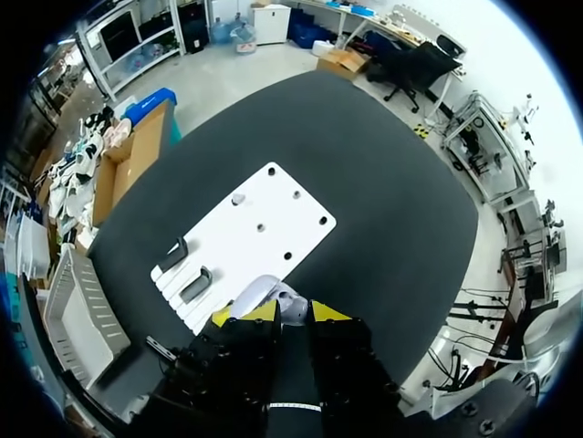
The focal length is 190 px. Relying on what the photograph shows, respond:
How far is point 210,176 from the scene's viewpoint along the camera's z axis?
0.323 m

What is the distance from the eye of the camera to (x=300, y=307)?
0.356ft

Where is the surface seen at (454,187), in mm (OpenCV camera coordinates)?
(458, -97, 393)

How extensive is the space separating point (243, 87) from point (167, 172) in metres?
1.590

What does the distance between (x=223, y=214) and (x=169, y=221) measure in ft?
0.351

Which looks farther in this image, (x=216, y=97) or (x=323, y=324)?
(x=216, y=97)

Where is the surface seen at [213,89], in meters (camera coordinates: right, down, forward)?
(-0.735, -1.222, 1.401)

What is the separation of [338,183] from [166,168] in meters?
0.343

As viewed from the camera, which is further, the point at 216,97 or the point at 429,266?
the point at 216,97

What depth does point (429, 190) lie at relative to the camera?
1.222ft

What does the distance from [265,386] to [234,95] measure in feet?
5.999

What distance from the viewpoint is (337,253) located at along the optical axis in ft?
1.006

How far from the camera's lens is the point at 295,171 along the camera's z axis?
1.120ft

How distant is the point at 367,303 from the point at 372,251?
0.092 m

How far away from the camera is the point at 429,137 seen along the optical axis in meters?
1.522

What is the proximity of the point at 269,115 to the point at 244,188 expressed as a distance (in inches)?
7.48

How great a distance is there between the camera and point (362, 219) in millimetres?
329

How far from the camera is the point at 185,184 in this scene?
315mm

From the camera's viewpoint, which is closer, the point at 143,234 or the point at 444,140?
the point at 143,234

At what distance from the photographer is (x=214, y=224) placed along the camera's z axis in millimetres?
292

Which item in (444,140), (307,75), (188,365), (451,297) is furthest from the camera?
(444,140)

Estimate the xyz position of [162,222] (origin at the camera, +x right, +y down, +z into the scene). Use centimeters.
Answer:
(-23.1, 0.3, 29.1)

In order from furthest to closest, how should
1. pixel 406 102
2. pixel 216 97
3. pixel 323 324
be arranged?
pixel 406 102
pixel 216 97
pixel 323 324
